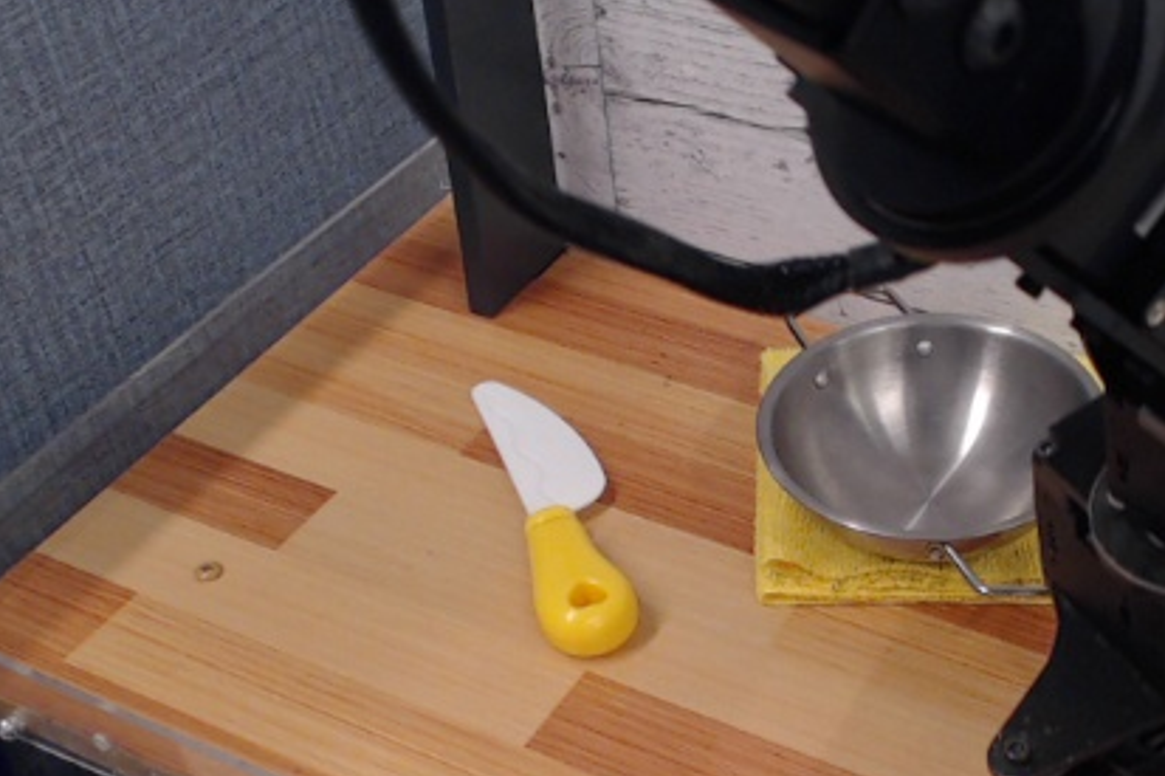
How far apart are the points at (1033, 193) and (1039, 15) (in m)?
0.020
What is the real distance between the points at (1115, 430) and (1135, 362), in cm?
1.3
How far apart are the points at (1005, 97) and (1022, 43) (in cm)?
0.6
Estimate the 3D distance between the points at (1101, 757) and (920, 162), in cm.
18.3
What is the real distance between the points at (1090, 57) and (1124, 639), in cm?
17.7
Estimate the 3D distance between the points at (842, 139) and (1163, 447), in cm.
10.7
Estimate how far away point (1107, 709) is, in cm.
35.1
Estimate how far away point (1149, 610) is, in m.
0.332
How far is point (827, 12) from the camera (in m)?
0.175
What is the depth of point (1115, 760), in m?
0.360
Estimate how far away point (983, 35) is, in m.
0.182
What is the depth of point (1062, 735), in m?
0.350
